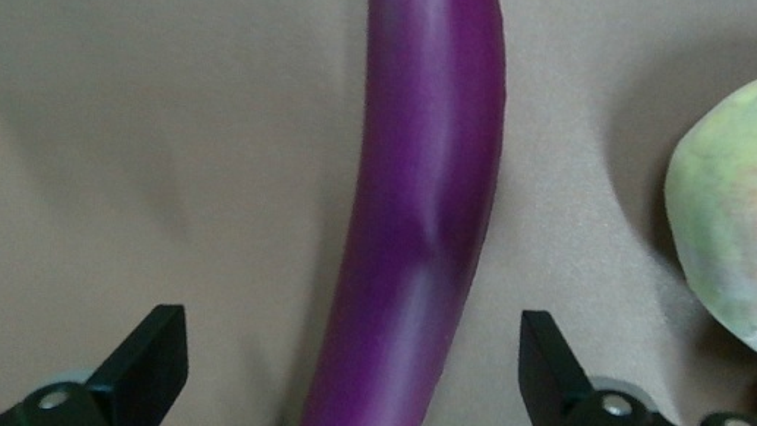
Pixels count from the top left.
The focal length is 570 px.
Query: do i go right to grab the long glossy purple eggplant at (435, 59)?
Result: yes
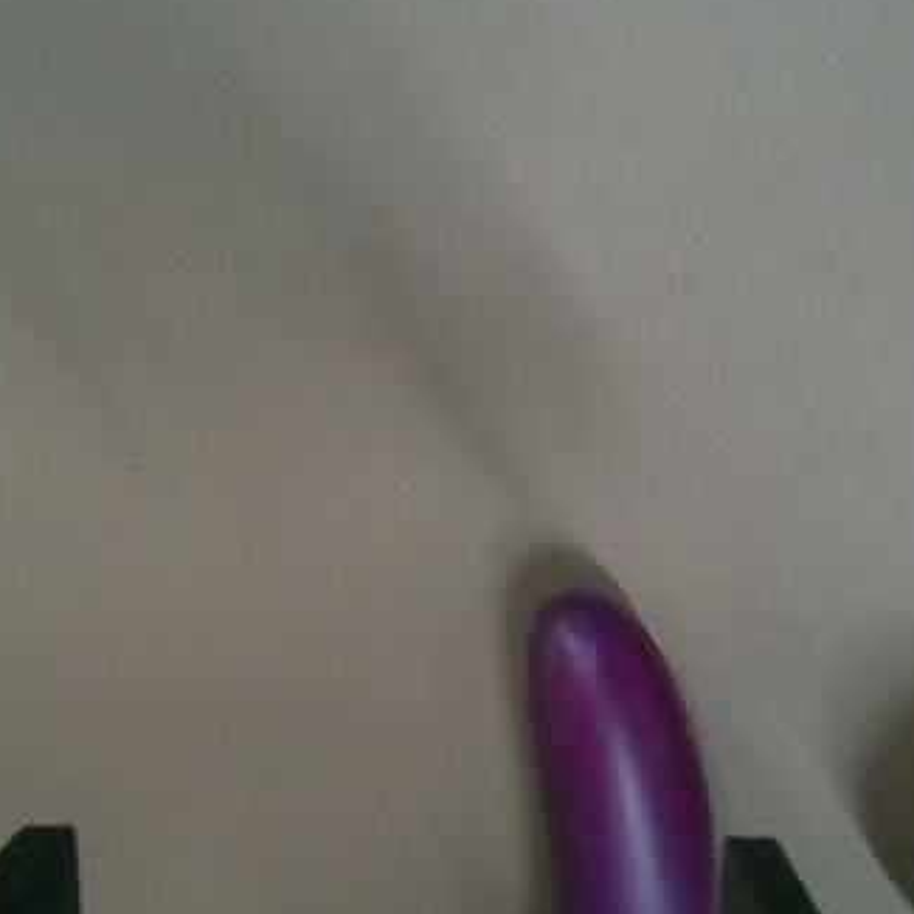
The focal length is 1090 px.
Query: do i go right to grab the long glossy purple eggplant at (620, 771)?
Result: yes
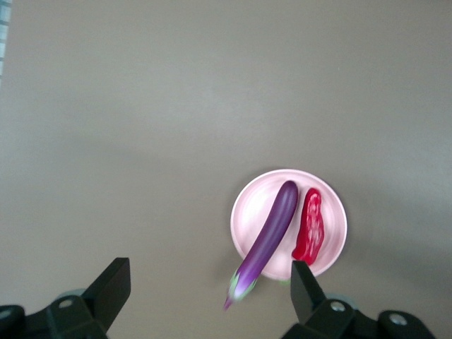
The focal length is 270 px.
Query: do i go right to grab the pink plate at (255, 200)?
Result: yes
